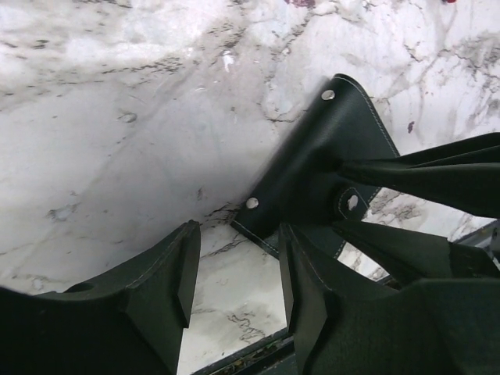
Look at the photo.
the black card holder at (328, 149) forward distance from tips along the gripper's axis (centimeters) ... 4.4
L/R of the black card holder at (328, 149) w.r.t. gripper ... right
